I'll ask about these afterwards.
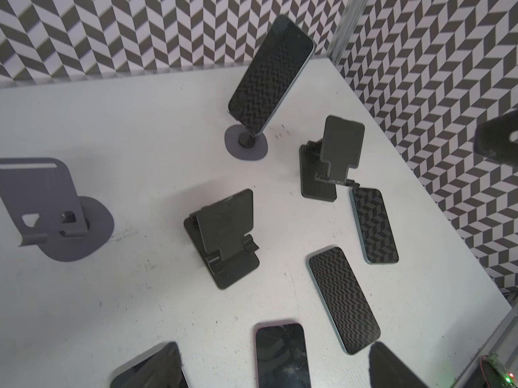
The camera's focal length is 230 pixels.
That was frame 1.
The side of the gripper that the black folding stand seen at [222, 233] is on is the left.
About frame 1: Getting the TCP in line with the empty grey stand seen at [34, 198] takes 24.1 centimeters left and 0.4 centimeters up.
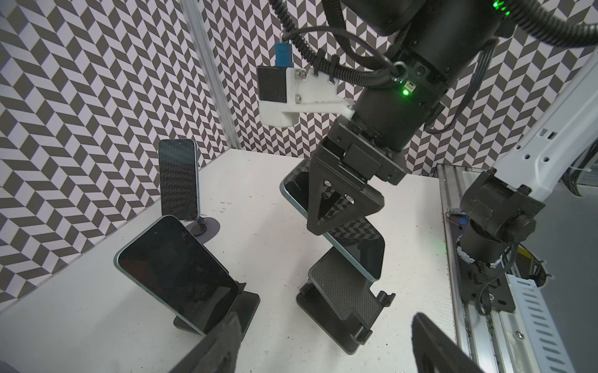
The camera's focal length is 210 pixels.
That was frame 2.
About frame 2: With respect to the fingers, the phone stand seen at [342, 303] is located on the right.
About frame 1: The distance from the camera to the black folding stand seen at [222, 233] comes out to 28.1 centimeters.
